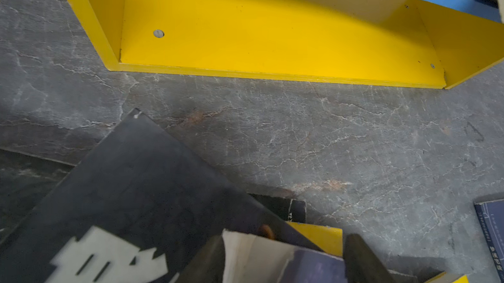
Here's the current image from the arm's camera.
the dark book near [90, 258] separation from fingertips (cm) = 8.9
